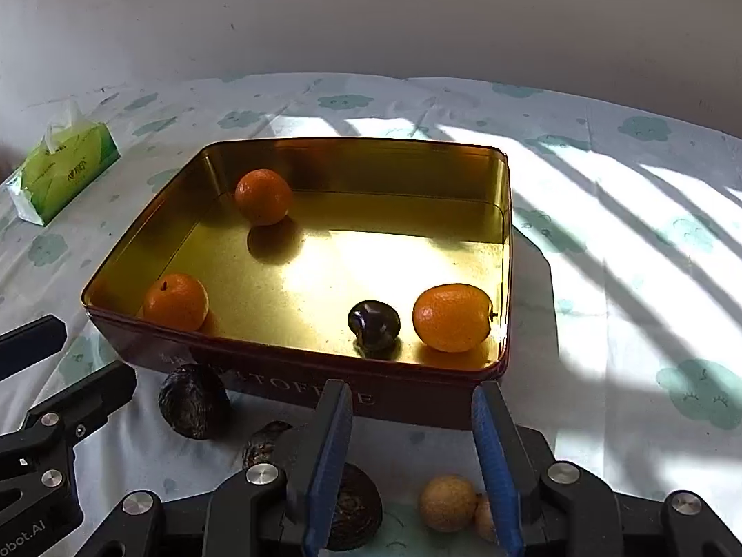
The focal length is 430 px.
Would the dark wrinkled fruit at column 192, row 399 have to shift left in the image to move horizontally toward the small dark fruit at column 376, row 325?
no
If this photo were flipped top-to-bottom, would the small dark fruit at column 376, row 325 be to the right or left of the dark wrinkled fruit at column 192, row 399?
right
